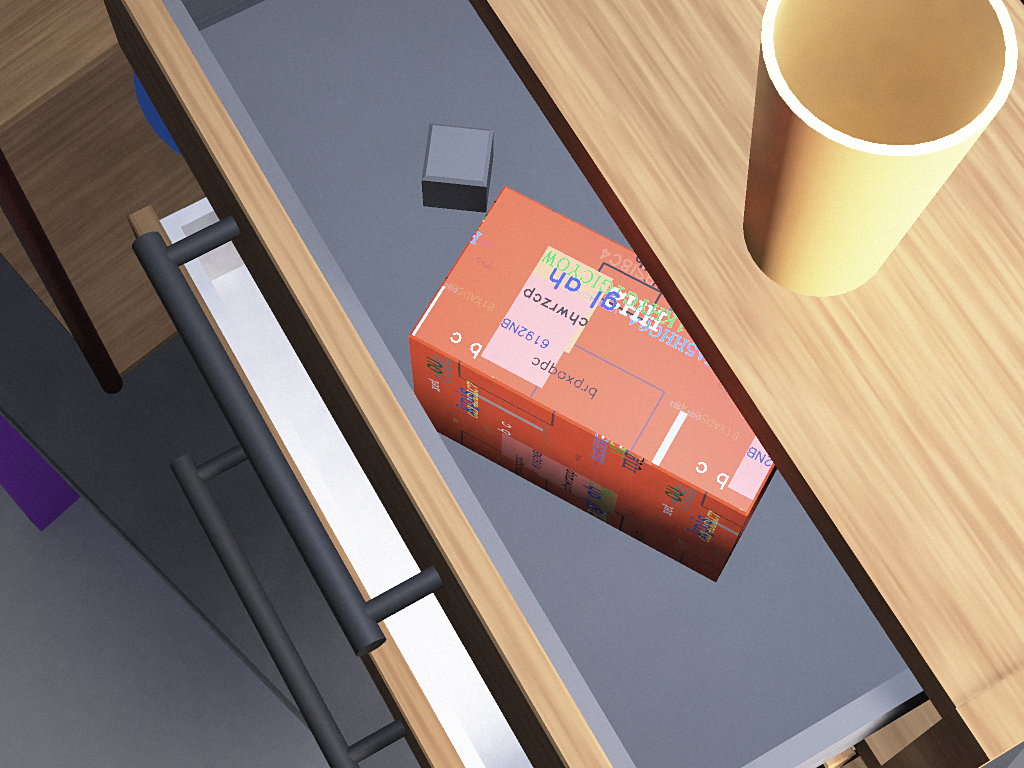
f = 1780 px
What is the distance between the camera and the box at <587, 385>, in centimeters?
Roughly 56.1 centimeters
The spot at <1008, 755> — depth, in centimeters?
Roughly 103.2 centimeters
What depth does the camera see the block at <457, 167> at, in centimeters?
Roughly 65.2 centimeters
Along the viewing direction, how far away is the cup at <873, 93>, in centimeters?
Roughly 52.5 centimeters
Checking: how far is the spot at <975, 573> from my camera right now, in centimeters?
Roughly 52.1 centimeters
Report the depth value at the spot at <344, 6>. Give it in centimeters.
Roughly 70.5 centimeters
